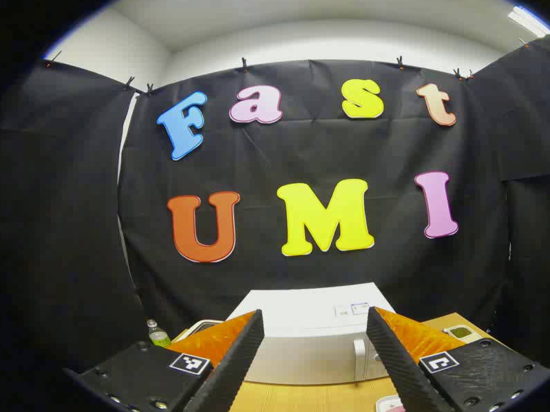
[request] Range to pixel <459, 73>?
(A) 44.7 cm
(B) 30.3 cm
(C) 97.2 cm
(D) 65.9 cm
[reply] (D)
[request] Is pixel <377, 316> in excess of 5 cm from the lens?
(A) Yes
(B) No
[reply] (A)
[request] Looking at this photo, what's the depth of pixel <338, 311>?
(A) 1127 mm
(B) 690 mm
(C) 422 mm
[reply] (C)
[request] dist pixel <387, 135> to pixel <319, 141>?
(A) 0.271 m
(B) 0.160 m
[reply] (A)
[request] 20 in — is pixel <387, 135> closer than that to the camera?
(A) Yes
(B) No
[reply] (B)
